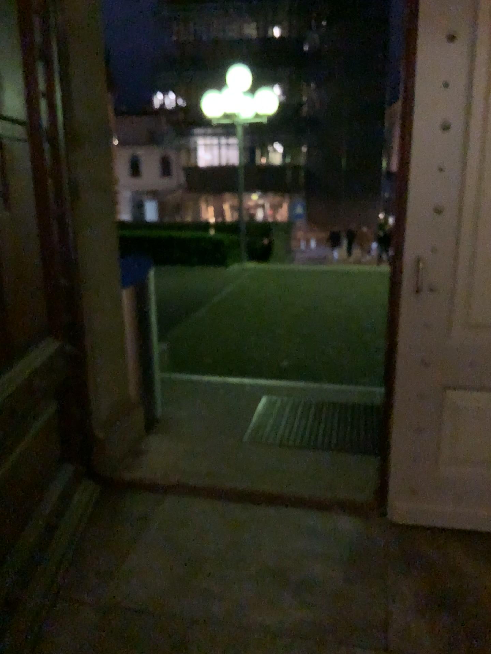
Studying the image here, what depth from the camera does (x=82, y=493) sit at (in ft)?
8.02

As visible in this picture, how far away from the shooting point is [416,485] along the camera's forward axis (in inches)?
96.0

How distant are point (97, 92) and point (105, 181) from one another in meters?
0.42

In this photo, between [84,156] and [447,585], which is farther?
[84,156]

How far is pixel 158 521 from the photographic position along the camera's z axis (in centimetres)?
250

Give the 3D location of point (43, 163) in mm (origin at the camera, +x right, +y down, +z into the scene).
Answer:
(-799, -622, 2207)

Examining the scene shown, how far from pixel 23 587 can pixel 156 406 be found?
1.75 m

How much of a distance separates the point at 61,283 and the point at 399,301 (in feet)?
4.62

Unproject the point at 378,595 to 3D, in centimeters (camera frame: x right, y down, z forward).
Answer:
(49, 102, 205)

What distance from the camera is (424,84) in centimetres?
205

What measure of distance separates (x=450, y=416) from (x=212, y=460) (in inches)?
50.9

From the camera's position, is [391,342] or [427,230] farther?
[391,342]

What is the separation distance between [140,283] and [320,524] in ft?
5.58

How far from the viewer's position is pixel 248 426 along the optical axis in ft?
11.2

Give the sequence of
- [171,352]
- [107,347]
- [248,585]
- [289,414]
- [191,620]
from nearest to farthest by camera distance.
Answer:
[191,620] → [248,585] → [107,347] → [289,414] → [171,352]

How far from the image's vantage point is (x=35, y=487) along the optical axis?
206cm

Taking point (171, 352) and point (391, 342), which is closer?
point (391, 342)

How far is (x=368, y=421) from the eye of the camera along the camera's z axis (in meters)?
3.44

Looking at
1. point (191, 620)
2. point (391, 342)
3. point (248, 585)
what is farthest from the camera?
point (391, 342)

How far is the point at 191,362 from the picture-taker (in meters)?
4.62

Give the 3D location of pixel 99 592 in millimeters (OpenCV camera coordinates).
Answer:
(-540, 1020, 2072)

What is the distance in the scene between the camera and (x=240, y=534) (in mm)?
2404

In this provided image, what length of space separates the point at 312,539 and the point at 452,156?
5.42 ft
